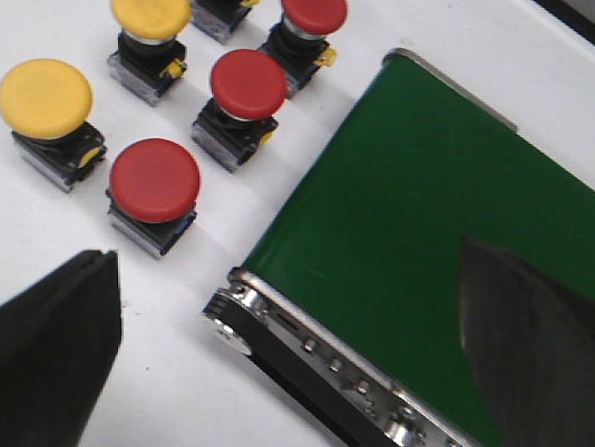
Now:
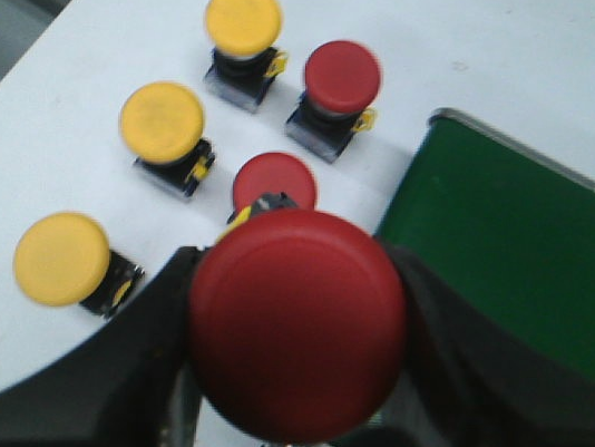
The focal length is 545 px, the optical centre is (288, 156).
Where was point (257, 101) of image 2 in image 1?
[230, 29]
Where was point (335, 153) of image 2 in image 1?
[298, 84]
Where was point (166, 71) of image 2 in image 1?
out of view
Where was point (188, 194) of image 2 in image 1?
[158, 95]
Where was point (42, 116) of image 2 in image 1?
[23, 7]
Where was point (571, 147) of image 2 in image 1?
hidden
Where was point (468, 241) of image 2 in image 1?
[403, 149]
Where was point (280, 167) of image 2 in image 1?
[256, 63]
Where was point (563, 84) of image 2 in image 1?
[487, 71]
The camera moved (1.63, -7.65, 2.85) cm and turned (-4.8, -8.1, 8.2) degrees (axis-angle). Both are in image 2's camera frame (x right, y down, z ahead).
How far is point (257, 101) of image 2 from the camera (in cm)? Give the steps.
In image 1: (230, 29)
Lens distortion: small
Without the rotation = (230, 29) rotated by (4.8, 8.1, -8.2) degrees = (286, -15)
Disparity in y = -15 - 101 = -116 px
Pixels from centre = -15 - 156 = -171 px
Depth = (focal length × move down - pixels from centre × move ahead) / disparity = (545 × (-7.65) - (-171) × 2.85) / (-116) = (-4169.25 - (-487.35)) / (-116) = -3681.9 / (-116) = 31.7 cm
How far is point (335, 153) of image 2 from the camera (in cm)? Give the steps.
In image 1: (298, 84)
Lens distortion: small
Without the rotation = (298, 84) rotated by (4.8, 8.1, -8.2) degrees = (362, 30)
Disparity in y = 30 - 153 = -123 px
Pixels from centre = 30 - 156 = -126 px
Depth = (focal length × move down - pixels from centre × move ahead) / disparity = (545 × (-7.65) - (-126) × 2.85) / (-123) = (-4169.25 - (-359.1)) / (-123) = -3810.15 / (-123) = 31.0 cm
